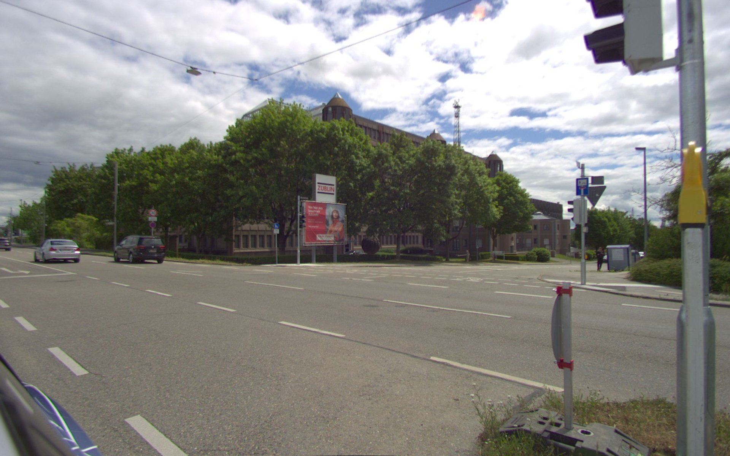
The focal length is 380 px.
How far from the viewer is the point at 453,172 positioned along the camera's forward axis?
30888 mm

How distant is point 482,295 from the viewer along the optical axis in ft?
33.2

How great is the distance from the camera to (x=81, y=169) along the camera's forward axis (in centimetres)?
6973

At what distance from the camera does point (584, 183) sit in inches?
542

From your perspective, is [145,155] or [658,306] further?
[145,155]

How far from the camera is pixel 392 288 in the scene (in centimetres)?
1142

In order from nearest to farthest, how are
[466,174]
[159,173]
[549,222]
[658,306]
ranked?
[658,306] → [466,174] → [159,173] → [549,222]

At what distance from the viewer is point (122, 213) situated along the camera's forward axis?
39466 mm

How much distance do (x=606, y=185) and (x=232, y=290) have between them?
530 inches

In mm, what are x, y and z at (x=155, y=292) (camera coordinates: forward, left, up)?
(10133, 5438, -1719)

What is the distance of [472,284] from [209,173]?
95.7ft

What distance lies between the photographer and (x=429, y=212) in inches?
1188

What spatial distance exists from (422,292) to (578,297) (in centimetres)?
396

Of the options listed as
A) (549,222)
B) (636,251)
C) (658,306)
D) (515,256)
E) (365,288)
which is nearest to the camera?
(658,306)

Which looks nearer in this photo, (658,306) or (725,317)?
(725,317)

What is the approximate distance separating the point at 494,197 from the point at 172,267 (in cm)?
2887

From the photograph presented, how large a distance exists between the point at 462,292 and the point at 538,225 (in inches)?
2877

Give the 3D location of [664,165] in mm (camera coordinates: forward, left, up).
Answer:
(17253, -13853, 2702)

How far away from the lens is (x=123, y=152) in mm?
47703

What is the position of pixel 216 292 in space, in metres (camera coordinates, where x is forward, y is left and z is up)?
(10.62, 3.98, -1.77)

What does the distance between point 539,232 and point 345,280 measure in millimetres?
58032

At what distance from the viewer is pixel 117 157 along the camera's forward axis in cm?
4681

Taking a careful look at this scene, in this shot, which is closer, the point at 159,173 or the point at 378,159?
the point at 378,159
